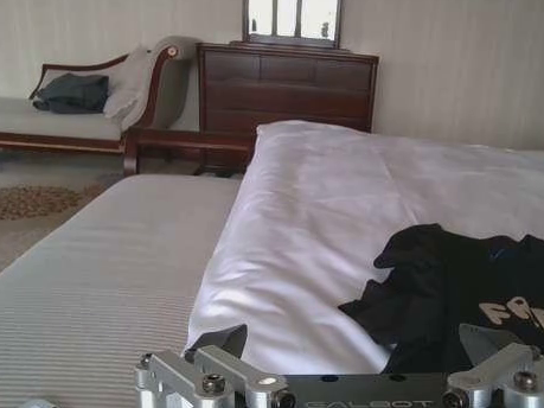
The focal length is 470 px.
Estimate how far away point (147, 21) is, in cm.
332.2
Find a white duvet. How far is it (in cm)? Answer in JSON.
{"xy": [328, 191], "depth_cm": 99.7}
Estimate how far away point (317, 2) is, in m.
3.303
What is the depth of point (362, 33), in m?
3.427
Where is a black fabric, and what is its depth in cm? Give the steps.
Position in the image: (70, 93)
Opposite edges: (37, 93), (107, 93)
Apparent size = 107 − 37 = 70 px
Real size ≈ 42.3 cm
Depth = focal length × real size / apparent size = 470 × 42.3 / 70 = 284.0 cm
